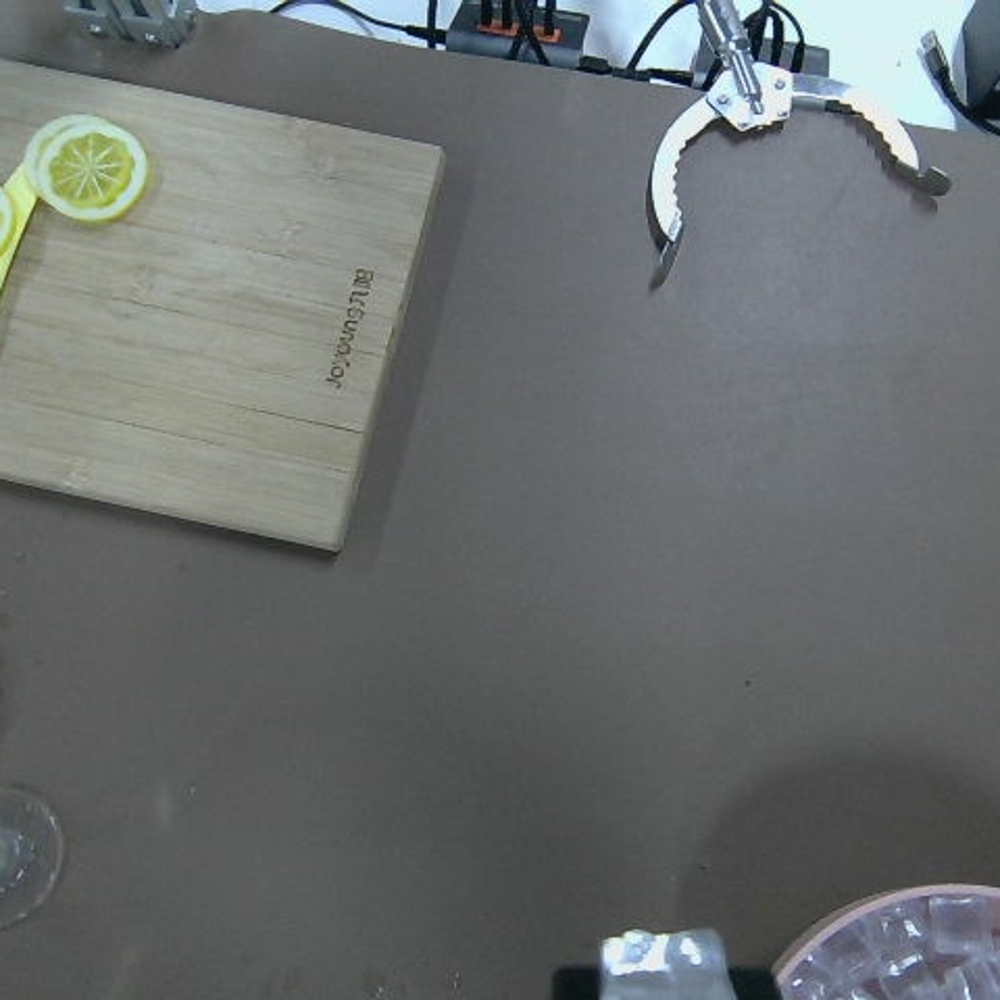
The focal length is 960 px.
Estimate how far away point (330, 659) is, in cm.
51.0
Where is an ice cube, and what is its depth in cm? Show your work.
Location: (961, 917)
Edge pixels: (930, 925), (990, 925)
Apparent size = 990 - 930 = 60 px
Physical size ~ 2.5 cm
Depth = focal length * physical size / apparent size = 960 * 2.5 / 60 = 40.0 cm
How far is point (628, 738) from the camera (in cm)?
50.3
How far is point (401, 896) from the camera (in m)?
0.485
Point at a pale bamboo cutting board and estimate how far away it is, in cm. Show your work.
Location: (188, 359)
Edge pixels: (96, 499), (179, 97)
Apparent size = sqrt((179 - 96)**2 + (499 - 97)**2) = 410 px
Physical size ~ 24.0 cm
Depth = focal length * physical size / apparent size = 960 * 24.0 / 410 = 56.2 cm
